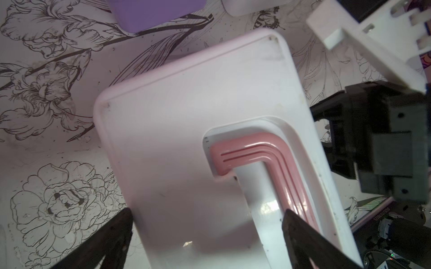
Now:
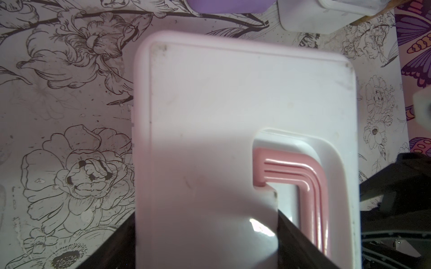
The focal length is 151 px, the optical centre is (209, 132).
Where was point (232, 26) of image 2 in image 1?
[172, 33]
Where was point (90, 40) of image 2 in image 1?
[41, 90]
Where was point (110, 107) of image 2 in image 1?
[70, 143]
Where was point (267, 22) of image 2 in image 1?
[211, 16]
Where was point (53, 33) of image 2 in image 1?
[11, 94]
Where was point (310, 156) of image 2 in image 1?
moved
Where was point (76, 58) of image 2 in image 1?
[33, 110]
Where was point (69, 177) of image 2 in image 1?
[49, 208]
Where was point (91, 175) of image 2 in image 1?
[66, 203]
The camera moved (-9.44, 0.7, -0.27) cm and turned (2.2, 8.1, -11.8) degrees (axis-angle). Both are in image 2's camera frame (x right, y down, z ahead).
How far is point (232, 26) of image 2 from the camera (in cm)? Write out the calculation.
In image 1: (172, 33)
Lens distortion: small, but non-square pixels can throw off triangulation
Estimated depth ≈ 22.7 cm
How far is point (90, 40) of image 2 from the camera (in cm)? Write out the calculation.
In image 1: (41, 90)
Lens distortion: small, but non-square pixels can throw off triangulation
Estimated depth ≈ 16.6 cm
